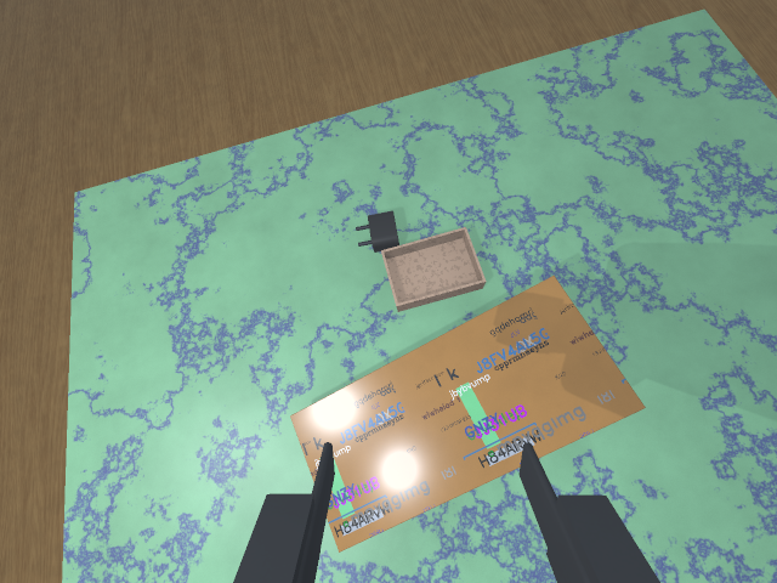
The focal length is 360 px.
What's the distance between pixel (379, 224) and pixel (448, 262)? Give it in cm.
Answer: 8 cm
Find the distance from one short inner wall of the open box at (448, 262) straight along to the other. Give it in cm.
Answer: 9 cm
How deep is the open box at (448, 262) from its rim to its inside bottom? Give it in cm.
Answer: 2 cm
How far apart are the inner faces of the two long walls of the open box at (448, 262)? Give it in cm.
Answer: 6 cm
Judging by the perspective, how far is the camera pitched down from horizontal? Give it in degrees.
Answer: 71 degrees
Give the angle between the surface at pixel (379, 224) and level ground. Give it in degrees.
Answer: 0 degrees
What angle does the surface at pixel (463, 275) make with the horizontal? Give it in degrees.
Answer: 0 degrees
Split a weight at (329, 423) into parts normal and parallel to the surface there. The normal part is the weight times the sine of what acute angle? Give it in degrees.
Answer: 80 degrees
